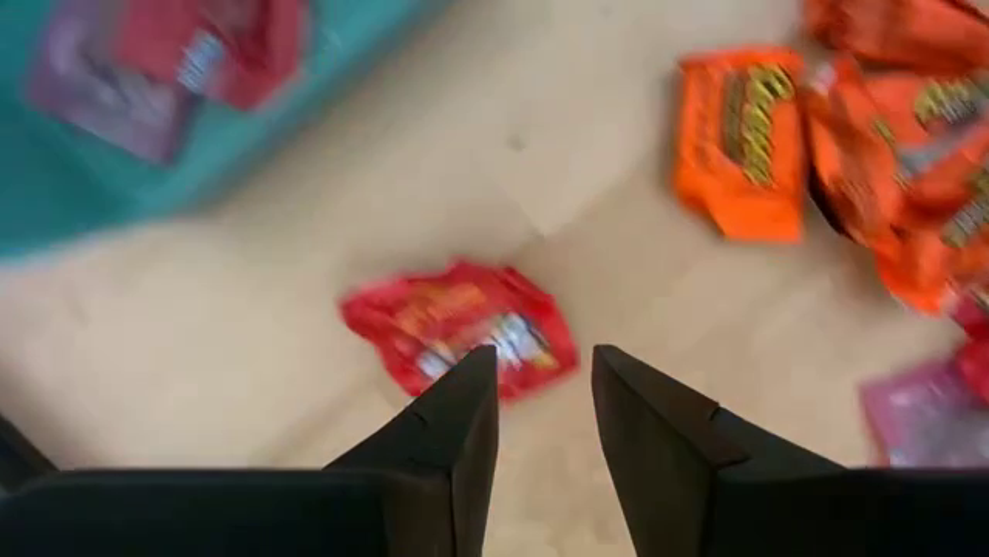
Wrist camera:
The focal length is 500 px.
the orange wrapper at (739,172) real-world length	7 centimeters
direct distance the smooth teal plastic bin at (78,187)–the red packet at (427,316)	13 centimeters
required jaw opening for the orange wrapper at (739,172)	5 centimeters
